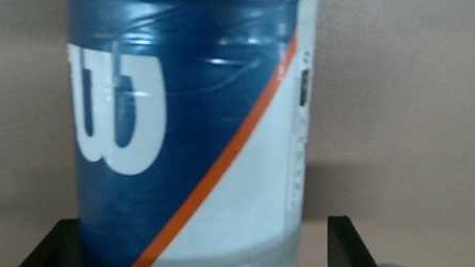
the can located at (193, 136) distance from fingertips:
2.9 inches
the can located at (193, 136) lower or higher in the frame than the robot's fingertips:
higher
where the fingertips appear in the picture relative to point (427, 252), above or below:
above
